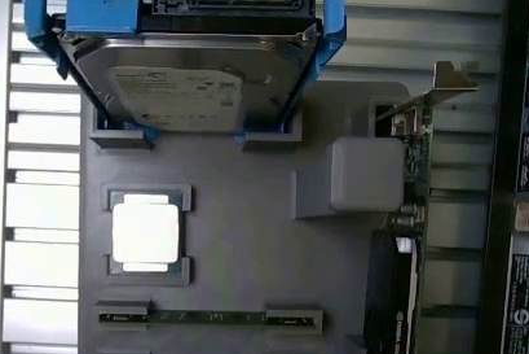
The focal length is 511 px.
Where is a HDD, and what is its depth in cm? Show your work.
Pixel: (190, 73)
Edges: (43, 52), (326, 63)
Span in the image = sqrt((326 - 43)**2 + (63 - 52)**2) = 283 px
Real span ~ 11.3 cm
Depth = focal length * real span / span in the image = 511 * 11.3 / 283 = 20.4 cm
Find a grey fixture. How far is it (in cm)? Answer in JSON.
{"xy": [215, 184], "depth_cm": 33.6}
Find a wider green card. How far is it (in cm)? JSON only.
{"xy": [400, 288], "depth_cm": 26.6}
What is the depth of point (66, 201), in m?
0.346
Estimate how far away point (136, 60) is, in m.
0.205
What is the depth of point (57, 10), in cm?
34.3
